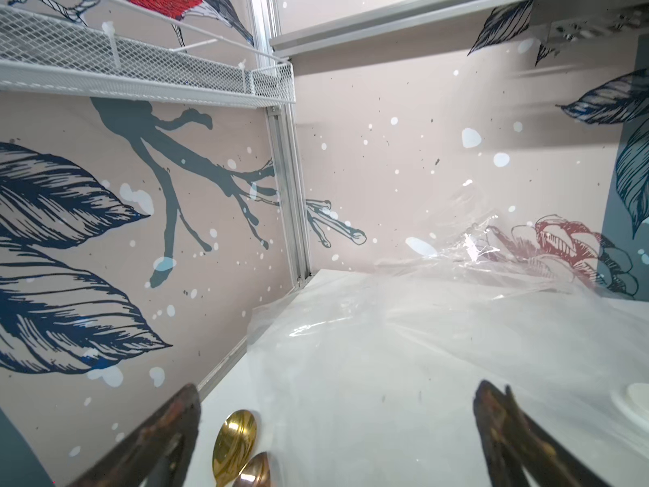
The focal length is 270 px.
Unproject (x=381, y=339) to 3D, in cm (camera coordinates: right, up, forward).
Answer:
(8.1, -12.7, 38.7)

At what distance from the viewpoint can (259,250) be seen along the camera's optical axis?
53.8cm

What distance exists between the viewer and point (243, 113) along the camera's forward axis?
1.567 feet

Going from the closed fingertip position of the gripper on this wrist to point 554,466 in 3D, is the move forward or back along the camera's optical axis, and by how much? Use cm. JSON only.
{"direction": "back", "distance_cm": 3.5}

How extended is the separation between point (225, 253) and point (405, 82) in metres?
0.41

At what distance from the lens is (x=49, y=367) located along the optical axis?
26.4 centimetres

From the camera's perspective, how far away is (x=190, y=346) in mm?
406

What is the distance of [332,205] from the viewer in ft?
1.96

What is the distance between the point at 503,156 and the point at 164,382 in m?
0.61

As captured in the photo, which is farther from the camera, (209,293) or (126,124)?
(209,293)

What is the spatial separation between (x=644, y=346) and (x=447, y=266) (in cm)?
26.7

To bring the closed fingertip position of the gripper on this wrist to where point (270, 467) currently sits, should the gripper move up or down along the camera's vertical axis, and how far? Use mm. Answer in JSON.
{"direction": "down", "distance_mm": 144}

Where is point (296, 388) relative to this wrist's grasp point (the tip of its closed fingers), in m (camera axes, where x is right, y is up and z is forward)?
(-0.037, -0.113, 0.236)

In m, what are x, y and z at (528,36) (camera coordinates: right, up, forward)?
(0.303, 0.287, 0.387)

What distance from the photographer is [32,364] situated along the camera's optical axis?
0.830ft

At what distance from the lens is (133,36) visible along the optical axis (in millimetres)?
312

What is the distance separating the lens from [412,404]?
11.47 inches

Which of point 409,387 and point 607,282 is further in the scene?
point 607,282

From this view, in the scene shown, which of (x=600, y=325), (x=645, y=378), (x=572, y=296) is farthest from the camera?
(x=572, y=296)

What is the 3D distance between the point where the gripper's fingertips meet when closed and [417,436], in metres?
0.22

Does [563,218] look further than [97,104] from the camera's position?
Yes

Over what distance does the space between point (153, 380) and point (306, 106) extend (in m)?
0.49

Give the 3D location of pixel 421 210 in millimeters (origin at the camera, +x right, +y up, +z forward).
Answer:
(190, 60, 528)

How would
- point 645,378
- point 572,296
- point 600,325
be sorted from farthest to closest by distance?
point 572,296 → point 600,325 → point 645,378

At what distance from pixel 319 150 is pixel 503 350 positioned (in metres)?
0.45

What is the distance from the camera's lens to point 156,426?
0.251 ft

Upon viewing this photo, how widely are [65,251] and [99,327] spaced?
8.3 cm
